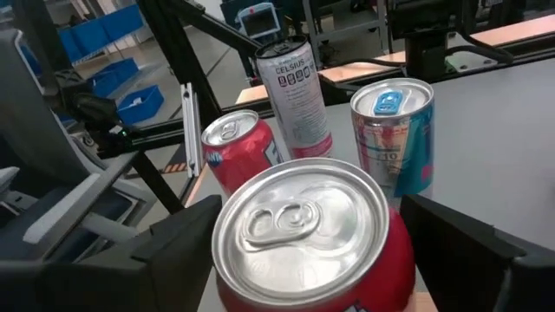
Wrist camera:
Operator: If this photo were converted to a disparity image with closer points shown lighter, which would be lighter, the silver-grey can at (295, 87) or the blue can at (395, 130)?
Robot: the blue can
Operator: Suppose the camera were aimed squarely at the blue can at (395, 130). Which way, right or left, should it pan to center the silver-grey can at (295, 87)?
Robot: left
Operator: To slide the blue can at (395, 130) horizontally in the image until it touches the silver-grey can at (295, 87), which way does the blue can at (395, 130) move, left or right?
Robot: left
